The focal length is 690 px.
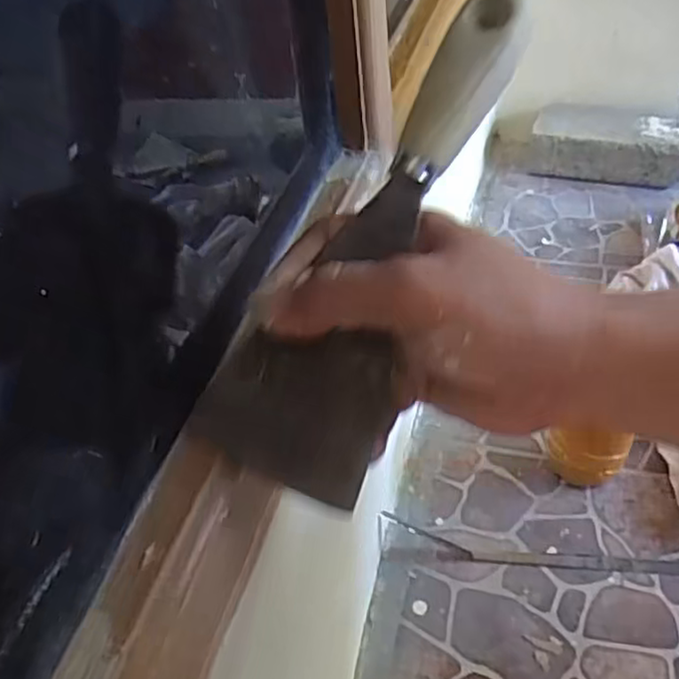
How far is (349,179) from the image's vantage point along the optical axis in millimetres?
384

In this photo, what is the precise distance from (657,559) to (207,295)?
1.727 ft

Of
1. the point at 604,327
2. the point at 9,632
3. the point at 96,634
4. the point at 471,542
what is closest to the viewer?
the point at 9,632

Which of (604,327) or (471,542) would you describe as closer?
(604,327)

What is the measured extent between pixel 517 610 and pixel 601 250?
19.19 inches

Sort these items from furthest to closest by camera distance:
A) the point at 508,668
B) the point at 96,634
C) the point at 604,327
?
the point at 508,668 > the point at 604,327 > the point at 96,634

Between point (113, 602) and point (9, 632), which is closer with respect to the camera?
point (9, 632)

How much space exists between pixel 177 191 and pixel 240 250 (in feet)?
0.528

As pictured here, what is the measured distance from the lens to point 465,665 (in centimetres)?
50.1

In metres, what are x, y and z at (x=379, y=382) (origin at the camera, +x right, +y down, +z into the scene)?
(0.014, 0.015, 0.238)

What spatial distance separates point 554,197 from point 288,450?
81.2 cm

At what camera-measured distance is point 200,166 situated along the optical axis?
111.2 cm

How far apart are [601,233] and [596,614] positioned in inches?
19.87

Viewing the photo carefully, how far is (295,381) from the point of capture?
0.786ft

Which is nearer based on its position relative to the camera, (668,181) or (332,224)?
(332,224)

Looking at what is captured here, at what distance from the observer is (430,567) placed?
0.559 meters

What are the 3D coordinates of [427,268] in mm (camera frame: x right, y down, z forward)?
(29, -24, 231)

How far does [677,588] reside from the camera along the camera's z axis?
0.531m

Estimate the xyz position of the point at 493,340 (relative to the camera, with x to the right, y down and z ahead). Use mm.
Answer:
(49, 0, 220)

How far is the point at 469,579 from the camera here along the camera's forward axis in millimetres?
550

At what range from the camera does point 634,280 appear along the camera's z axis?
2.522 feet

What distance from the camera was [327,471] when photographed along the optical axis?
0.233m

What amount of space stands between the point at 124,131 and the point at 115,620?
1091mm
